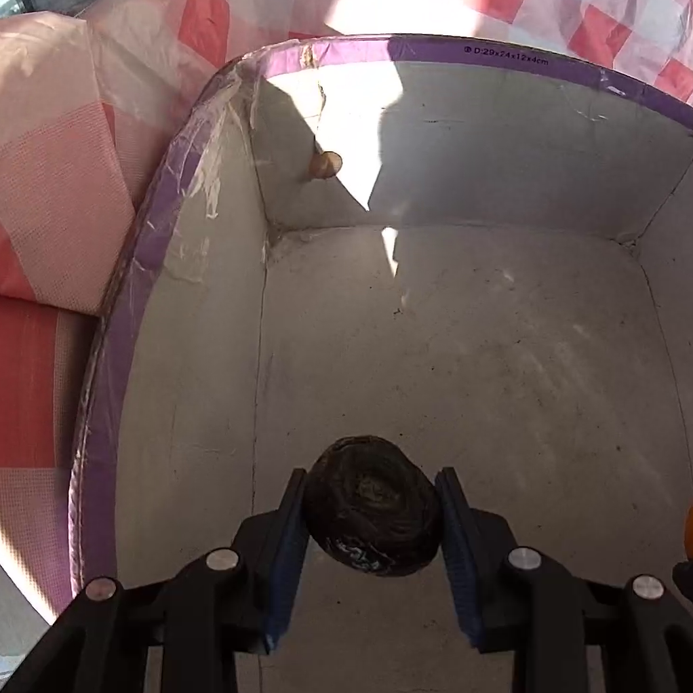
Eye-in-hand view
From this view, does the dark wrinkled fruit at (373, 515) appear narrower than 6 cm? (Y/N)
Y
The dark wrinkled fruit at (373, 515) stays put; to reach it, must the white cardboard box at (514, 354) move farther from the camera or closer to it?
closer
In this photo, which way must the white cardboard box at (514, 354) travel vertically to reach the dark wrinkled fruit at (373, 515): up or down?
down
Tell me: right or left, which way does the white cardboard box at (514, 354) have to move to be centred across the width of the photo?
left
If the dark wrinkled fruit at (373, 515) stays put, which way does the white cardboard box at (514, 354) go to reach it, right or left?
left
